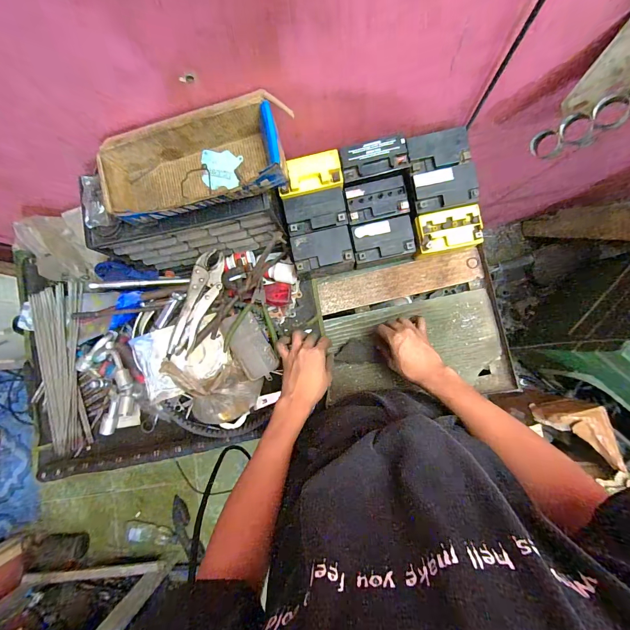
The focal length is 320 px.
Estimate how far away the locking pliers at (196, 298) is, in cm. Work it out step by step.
Edges: (216, 251), (182, 358)
Physical span parallel to the image plane ≈ 21.1 cm
Span in pixels = √((216 - 182)² + (358 - 251)²) = 112 px
Distance = focal length × physical span / span in pixels = 320 × 21.1 / 112 = 60.3 cm
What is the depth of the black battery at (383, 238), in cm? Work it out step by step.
Edges: (353, 247), (414, 234)
Physical span parallel to the image plane ≈ 12.2 cm
Span in pixels = √((414 - 353)² + (247 - 234)²) = 62 px
Distance = focal length × physical span / span in pixels = 320 × 12.2 / 62 = 63.0 cm
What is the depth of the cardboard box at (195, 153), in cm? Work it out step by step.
Edges: (97, 176), (293, 116)
Physical span parallel to the image plane ≈ 29.8 cm
Span in pixels = √((293 - 97)² + (176 - 116)²) = 205 px
Distance = focal length × physical span / span in pixels = 320 × 29.8 / 205 = 46.5 cm
